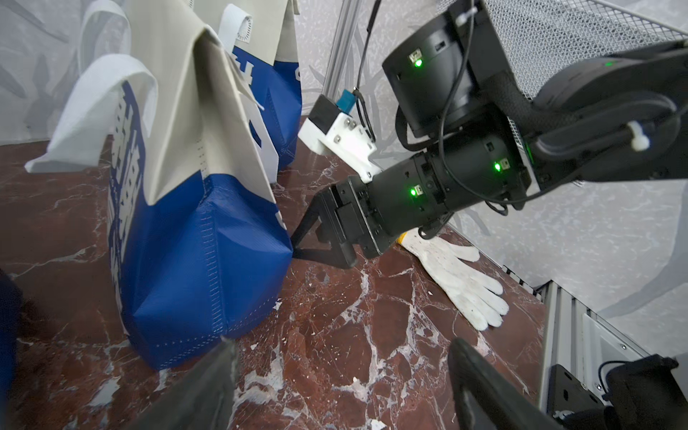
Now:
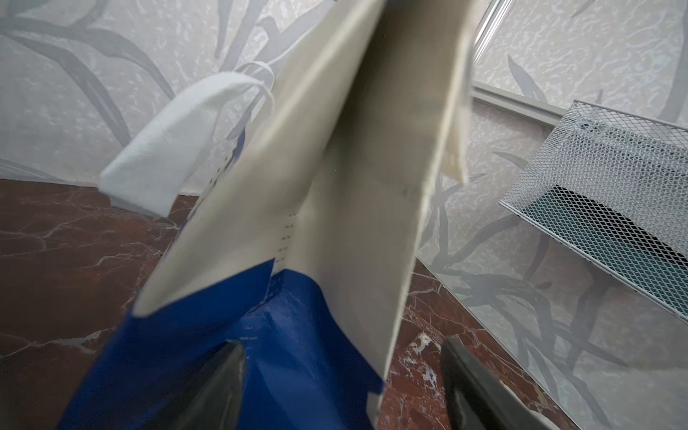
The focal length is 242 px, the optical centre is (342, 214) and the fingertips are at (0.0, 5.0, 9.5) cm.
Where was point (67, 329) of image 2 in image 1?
[57, 252]
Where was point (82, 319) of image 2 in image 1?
[65, 244]
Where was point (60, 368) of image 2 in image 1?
[67, 273]
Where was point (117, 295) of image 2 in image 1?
[85, 225]
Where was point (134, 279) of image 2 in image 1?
[93, 212]
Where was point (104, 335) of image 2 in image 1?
[90, 250]
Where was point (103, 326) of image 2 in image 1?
[85, 245]
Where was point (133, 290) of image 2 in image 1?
[97, 219]
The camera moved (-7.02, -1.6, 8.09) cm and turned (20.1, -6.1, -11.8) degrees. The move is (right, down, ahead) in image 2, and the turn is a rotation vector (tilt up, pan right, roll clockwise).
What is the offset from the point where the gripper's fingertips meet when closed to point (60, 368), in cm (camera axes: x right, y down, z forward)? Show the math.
Same point in image 1: (67, 273)
Lens distortion: small
Without the rotation = (67, 273) rotated by (-20.1, 6.1, 11.8) degrees = (81, 302)
Shift in y = 302 − 368 = -66 px
Pixels from centre = 302 − 214 = 88 px
Depth = (focal length × move down − pixels from centre × move ahead) / shift = (242 × (-1.6) − 88 × 8.09) / (-66) = (-387.2 − 711.92) / (-66) = -1099.12 / (-66) = 16.7 cm
Right of the camera ≈ -19.6 cm
Down from the camera ≈ 10.0 cm
Offset = (right, down, depth) − fingertips = (-19.6, 10.0, 16.7) − (0.0, 5.0, 9.5) = (-19.6, 5.0, 7.2) cm
Between the fingers? no
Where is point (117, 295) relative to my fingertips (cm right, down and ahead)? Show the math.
Same point in image 1: (85, 225)
Lens distortion: small, but non-square pixels can throw off triangulation
Estimated depth ≈ 23.1 cm
Right of the camera ≈ -21.6 cm
Down from the camera ≈ 7.3 cm
Offset = (right, down, depth) − fingertips = (-21.6, 7.3, 23.1) − (0.0, 5.0, 9.5) = (-21.6, 2.3, 13.6) cm
Between the fingers? no
